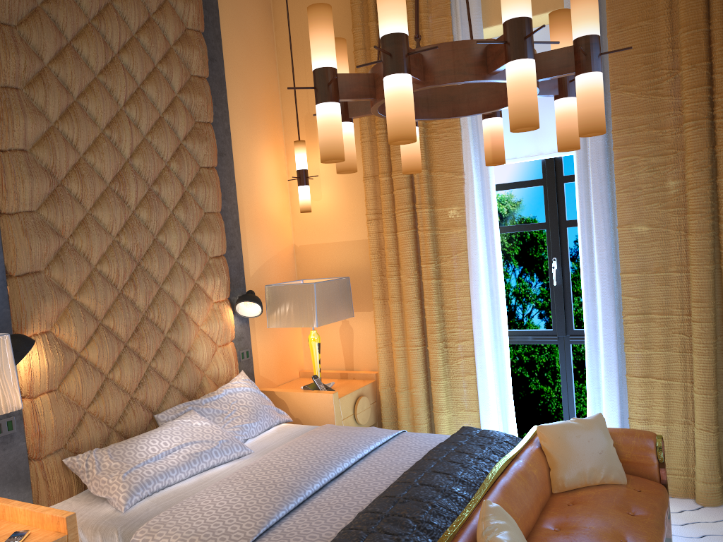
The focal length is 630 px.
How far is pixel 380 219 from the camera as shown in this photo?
4.46 metres

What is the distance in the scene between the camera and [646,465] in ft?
10.1

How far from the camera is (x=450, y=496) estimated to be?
2.57 metres

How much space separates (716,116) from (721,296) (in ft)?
3.24

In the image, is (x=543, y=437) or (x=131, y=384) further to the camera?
(x=131, y=384)

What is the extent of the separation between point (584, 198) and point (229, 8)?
280 cm

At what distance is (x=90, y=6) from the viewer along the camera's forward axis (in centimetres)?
334

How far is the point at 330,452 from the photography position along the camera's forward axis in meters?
3.19

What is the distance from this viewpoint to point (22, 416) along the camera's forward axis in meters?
2.95

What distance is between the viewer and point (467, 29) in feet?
13.4

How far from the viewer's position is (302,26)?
4.80m

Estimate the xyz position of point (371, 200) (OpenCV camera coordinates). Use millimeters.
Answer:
(67, -596, 4433)

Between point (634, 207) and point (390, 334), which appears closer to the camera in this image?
point (634, 207)

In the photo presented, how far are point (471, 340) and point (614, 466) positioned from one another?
1.40 m

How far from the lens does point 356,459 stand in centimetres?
319

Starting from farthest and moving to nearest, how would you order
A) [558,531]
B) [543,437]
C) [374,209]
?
[374,209]
[543,437]
[558,531]

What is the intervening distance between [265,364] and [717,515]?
3.00 meters

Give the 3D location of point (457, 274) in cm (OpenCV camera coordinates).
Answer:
(65, -6, 422)

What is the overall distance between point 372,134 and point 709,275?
232 cm

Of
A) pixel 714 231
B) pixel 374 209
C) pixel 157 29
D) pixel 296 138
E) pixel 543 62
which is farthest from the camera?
pixel 296 138

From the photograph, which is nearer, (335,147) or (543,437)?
(335,147)

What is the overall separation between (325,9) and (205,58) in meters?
2.20

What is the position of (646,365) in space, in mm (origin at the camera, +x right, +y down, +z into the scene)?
(1692, 486, 3717)
